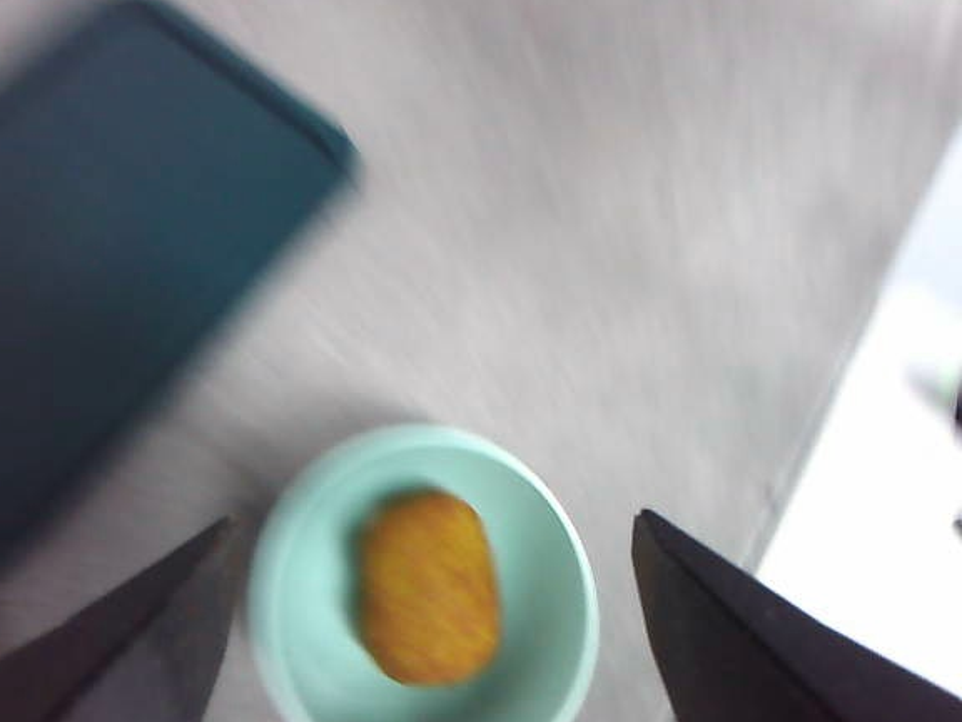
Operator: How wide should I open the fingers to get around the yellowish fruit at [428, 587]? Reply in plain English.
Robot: 5.4 cm
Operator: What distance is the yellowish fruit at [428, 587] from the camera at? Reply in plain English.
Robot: Close to 28.1 cm.
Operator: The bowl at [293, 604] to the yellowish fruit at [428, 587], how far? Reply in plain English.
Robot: That's roughly 5.6 cm.
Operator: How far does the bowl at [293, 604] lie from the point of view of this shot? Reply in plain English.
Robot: 29.6 cm or so.
